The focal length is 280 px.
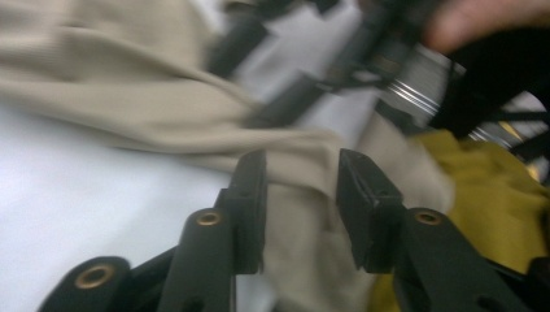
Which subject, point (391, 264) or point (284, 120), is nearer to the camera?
point (391, 264)

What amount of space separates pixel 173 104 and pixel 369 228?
10.9 cm

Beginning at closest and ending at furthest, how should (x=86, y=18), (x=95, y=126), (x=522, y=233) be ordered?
1. (x=95, y=126)
2. (x=86, y=18)
3. (x=522, y=233)

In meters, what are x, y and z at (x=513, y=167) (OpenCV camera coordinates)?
(0.248, 0.011, 0.291)

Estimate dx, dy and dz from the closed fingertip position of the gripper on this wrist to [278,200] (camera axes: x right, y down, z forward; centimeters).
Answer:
(-0.8, 1.4, 2.0)

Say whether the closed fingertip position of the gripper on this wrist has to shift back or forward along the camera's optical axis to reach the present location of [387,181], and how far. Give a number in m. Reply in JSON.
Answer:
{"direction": "back", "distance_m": 0.031}

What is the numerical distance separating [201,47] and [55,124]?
0.09 metres

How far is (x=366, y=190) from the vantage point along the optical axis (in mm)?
79

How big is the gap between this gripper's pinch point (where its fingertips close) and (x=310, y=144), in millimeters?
24

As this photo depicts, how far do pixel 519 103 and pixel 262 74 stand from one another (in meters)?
0.34

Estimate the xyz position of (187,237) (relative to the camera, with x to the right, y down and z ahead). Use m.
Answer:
(-0.020, 0.019, 0.065)

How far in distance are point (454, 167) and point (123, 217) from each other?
276mm

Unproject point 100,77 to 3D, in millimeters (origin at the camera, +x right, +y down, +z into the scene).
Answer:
(-91, -41, 145)

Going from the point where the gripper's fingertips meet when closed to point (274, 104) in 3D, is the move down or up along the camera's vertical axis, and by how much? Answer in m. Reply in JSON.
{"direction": "up", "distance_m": 0.032}

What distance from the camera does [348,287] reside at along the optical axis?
11.8 cm

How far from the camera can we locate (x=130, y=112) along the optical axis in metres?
0.13

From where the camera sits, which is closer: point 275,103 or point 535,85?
point 275,103

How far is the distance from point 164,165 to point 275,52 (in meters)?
0.12

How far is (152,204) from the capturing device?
5.07 inches

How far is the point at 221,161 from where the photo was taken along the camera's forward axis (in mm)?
128

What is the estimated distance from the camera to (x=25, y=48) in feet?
0.42

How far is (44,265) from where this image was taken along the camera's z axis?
108mm

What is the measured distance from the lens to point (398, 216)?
72 millimetres

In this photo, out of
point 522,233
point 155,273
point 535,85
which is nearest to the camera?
point 155,273

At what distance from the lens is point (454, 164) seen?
0.871 feet

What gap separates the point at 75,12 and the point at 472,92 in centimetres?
42.0

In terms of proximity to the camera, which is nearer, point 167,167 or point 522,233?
point 167,167
